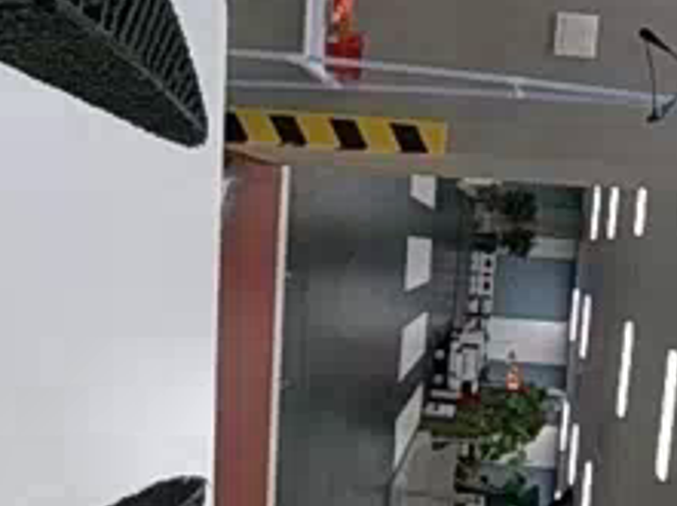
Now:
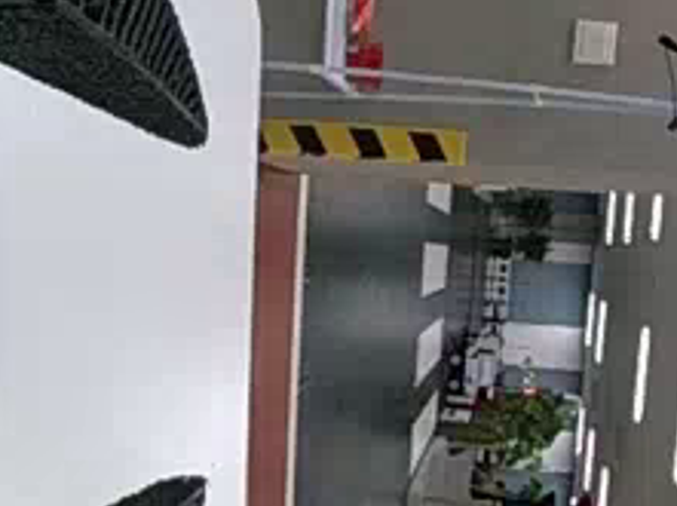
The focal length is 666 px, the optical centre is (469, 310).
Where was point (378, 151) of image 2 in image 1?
[358, 142]
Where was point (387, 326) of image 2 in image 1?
[370, 320]
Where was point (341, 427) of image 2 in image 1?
[322, 420]
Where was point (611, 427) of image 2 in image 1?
[594, 422]
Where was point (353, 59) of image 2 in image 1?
[333, 49]
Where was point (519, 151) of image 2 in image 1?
[499, 143]
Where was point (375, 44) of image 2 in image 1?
[355, 33]
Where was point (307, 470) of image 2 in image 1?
[289, 465]
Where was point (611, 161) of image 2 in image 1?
[591, 153]
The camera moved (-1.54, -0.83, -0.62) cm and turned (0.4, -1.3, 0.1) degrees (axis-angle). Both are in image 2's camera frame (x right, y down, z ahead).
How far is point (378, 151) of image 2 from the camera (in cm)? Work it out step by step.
In image 1: (358, 142)
Lens distortion: small
Without the rotation = (358, 142) rotated by (-0.4, 1.3, -0.1) degrees = (373, 148)
Shift in x = 373 - 378 = -5 px, too small to triangulate
Depth ≈ 206.3 cm
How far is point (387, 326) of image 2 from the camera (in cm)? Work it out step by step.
In image 1: (370, 320)
Lens distortion: small
Without the rotation = (370, 320) rotated by (-0.4, 1.3, -0.1) degrees = (385, 325)
Shift in x = 385 - 387 = -2 px, too small to triangulate
Depth ≈ 515.1 cm
